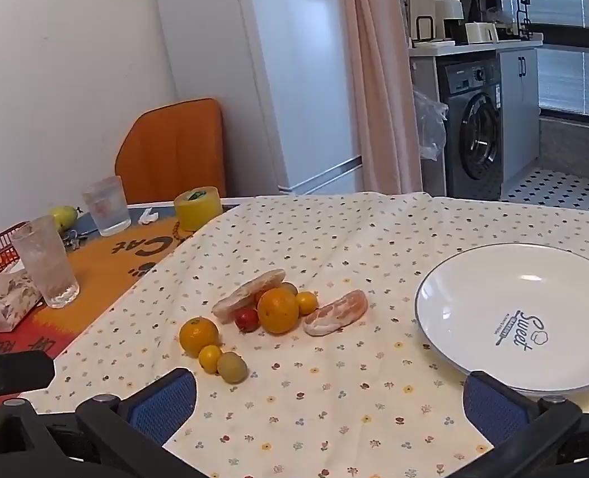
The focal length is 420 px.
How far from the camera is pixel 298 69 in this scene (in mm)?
1135

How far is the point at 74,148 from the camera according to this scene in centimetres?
126.3

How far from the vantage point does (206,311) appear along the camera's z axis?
0.470 metres

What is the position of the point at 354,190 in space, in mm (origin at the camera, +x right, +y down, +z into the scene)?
(199, -166, 1396)

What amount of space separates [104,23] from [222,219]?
41.99 inches

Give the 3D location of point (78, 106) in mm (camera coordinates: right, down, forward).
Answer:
(-737, -460, 1237)

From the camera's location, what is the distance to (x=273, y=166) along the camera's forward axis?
1.208m

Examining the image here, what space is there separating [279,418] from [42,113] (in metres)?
1.304

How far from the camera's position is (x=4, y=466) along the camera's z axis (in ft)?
0.168

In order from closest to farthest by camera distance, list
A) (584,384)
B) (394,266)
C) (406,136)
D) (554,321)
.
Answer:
(584,384)
(554,321)
(394,266)
(406,136)

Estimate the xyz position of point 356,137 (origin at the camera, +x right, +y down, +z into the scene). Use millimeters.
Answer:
(203, -342, 1356)

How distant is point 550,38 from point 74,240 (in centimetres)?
285.3

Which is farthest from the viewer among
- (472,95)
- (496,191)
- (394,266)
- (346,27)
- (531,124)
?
(531,124)

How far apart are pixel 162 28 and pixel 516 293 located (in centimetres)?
145.7

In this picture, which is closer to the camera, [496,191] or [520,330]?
[520,330]

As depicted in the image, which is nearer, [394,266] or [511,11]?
[394,266]

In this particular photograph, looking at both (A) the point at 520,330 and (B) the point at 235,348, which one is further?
(B) the point at 235,348

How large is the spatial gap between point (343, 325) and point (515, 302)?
172 millimetres

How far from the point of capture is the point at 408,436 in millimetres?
272

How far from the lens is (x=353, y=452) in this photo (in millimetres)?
270

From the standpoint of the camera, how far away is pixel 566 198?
6.748 ft

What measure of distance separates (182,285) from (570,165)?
107.85 inches

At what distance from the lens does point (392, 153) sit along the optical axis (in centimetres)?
138.3
